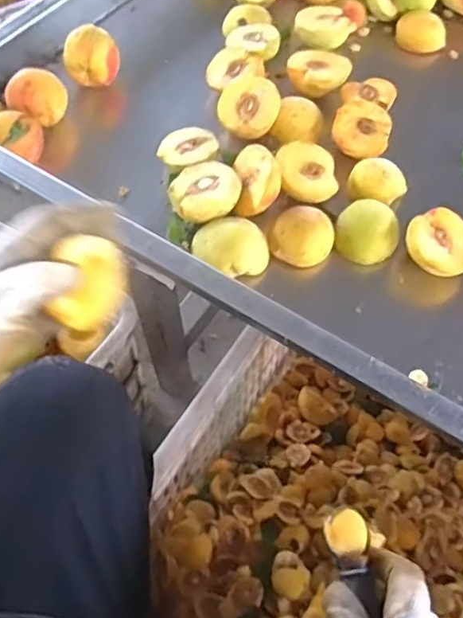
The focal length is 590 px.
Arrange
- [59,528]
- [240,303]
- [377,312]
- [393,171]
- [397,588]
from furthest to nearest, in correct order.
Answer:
[393,171]
[377,312]
[240,303]
[59,528]
[397,588]

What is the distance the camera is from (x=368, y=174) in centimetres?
56.5

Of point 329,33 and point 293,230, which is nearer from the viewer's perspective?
point 293,230

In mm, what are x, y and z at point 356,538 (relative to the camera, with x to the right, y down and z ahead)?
(83, 154, 396)

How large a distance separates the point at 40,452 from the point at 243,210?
275 millimetres

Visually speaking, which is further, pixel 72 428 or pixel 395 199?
pixel 395 199

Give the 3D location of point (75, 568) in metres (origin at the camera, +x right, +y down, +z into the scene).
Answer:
(-0.106, 0.175, 0.403)

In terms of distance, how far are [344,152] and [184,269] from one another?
0.228 m

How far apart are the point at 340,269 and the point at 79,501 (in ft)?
0.971

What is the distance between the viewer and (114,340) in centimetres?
64.5

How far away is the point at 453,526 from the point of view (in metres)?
0.677

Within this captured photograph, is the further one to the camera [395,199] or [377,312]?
[395,199]

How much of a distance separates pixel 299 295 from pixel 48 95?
12.76 inches

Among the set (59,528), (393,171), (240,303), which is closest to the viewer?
(59,528)

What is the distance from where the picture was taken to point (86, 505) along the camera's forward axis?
417mm

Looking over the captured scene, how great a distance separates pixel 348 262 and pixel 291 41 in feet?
1.086

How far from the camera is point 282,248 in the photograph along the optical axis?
52.7cm

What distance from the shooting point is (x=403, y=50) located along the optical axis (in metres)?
0.717

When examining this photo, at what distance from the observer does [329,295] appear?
0.525 metres

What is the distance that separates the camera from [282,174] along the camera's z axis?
21.64 inches

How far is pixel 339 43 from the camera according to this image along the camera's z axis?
68.7 centimetres

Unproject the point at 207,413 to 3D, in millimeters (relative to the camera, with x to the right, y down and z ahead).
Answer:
(-25, 107, 606)

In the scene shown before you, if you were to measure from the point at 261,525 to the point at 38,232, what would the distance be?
413 millimetres
